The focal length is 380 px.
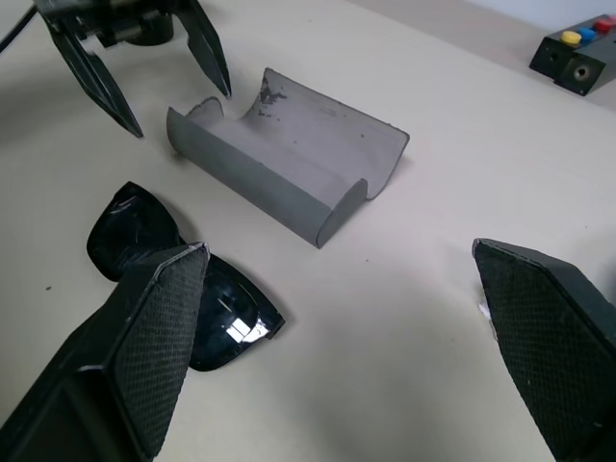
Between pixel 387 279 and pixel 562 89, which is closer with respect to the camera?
pixel 387 279

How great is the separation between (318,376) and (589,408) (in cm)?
14.5

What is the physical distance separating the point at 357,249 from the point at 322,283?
1.43 inches

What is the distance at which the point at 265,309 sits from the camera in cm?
19.7

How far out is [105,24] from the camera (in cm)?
24.5

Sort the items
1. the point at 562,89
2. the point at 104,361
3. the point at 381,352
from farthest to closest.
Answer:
1. the point at 562,89
2. the point at 381,352
3. the point at 104,361

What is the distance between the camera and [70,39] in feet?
0.732

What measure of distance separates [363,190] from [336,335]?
0.342ft

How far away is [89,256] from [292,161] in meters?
0.162

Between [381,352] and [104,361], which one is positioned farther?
[381,352]

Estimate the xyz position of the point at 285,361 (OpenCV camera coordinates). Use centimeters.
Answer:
(-1.0, 6.8, 19.8)

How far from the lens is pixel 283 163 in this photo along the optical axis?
308 mm

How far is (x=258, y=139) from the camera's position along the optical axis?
32.6 cm

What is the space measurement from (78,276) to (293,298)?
5.12 inches

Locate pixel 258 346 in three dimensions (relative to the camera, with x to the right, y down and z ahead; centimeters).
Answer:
(-2.5, 6.2, 20.3)

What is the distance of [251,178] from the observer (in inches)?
10.09

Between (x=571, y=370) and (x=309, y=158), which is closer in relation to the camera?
(x=571, y=370)

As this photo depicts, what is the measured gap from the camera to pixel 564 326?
66 mm

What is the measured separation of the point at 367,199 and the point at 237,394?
163 millimetres

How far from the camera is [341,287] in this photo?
23.1cm

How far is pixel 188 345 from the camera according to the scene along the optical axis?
8.8cm

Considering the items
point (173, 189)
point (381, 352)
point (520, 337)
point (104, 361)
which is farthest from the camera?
point (173, 189)

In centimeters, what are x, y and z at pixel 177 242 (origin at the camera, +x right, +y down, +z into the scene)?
(-7.5, 0.7, 22.5)
